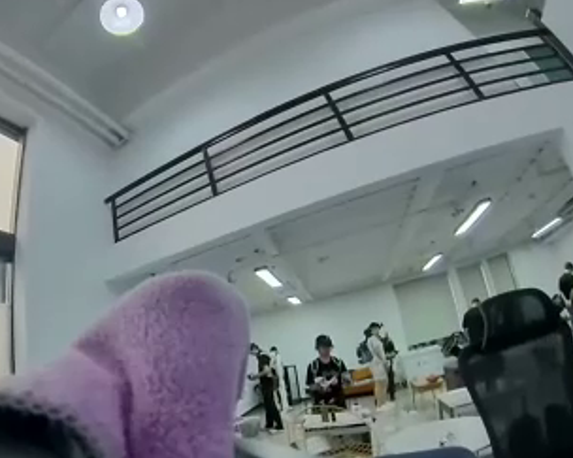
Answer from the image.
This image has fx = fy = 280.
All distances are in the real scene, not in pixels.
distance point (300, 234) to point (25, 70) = 396.0 cm.
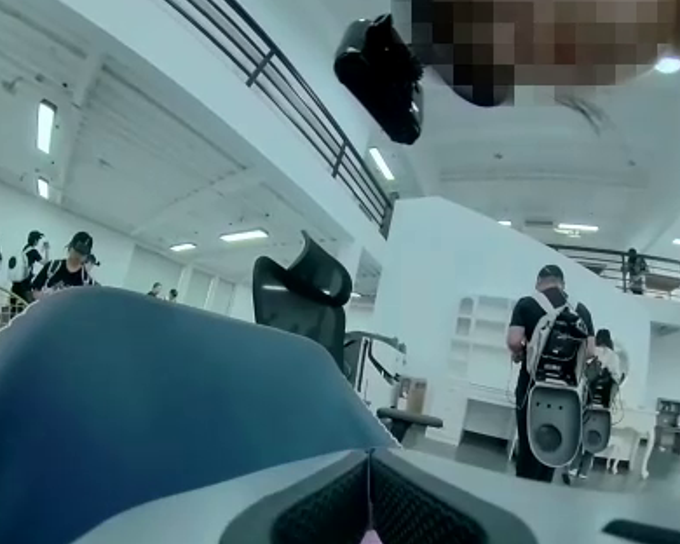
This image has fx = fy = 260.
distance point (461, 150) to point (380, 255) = 366.3 cm.
